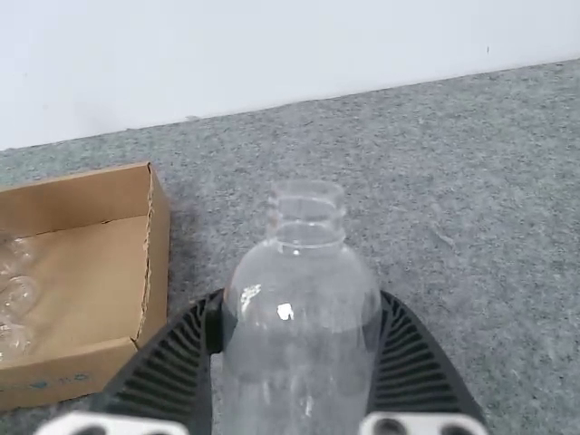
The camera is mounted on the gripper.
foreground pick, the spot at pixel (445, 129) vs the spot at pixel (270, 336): spot at pixel (270, 336)
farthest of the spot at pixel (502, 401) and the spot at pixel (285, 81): spot at pixel (285, 81)
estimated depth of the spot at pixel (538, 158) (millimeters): 376
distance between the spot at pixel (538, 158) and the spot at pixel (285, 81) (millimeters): 263
